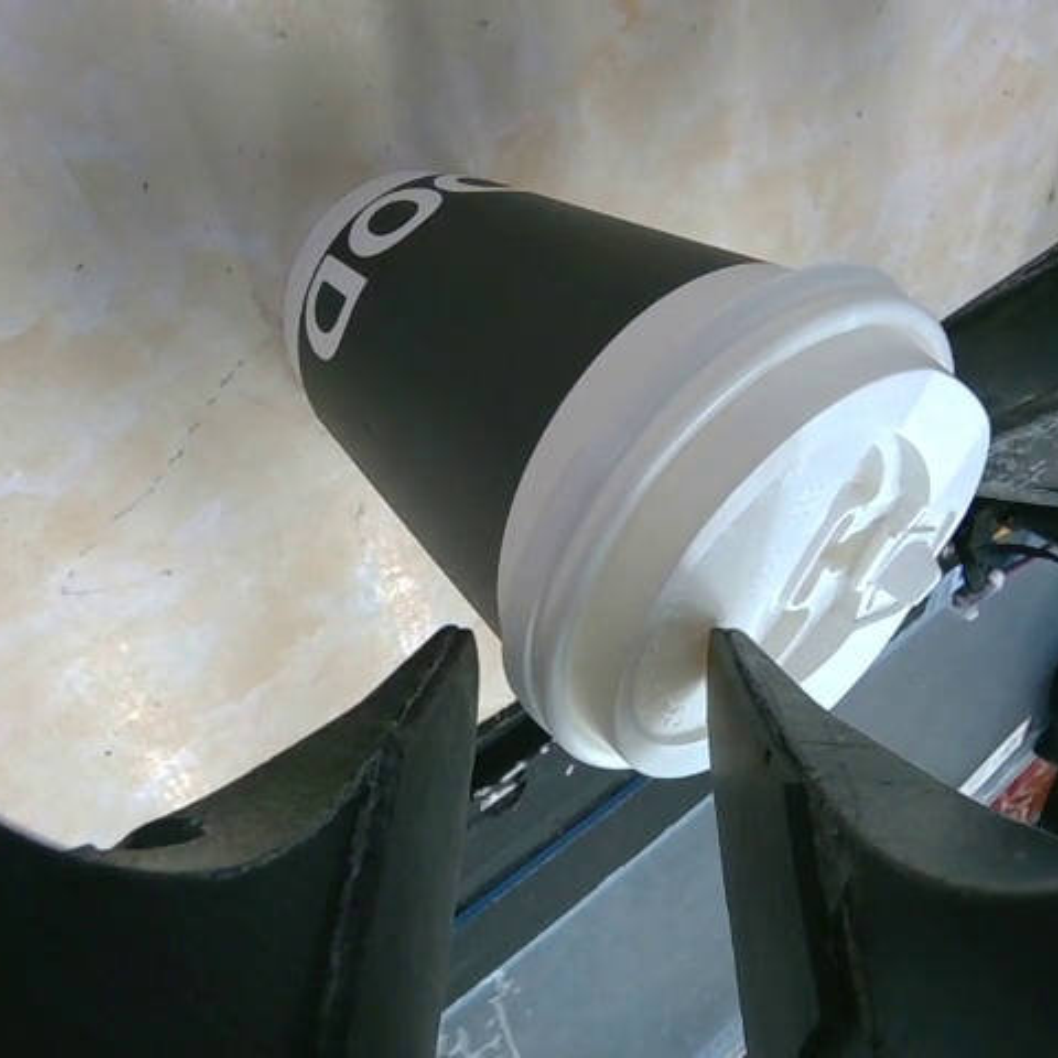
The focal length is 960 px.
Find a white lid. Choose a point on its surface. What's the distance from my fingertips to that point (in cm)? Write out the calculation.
Where the fingertips would meet: pixel (588, 653), depth ≈ 14.9 cm
White lid: pixel (763, 519), depth ≈ 12.5 cm
Ahead = object depth − fingertip depth = 12.5 − 14.9 = -2.4 cm
Right of the fingertips ≈ 2.3 cm
Down from the fingertips ≈ -2.1 cm
Total distance = √(ahead² + right² + down²) = √((-2.4)² + 2.3² + (-2.1)²) = 3.9 cm
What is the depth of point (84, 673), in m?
0.213
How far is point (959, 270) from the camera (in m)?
0.383
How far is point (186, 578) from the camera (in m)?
0.218
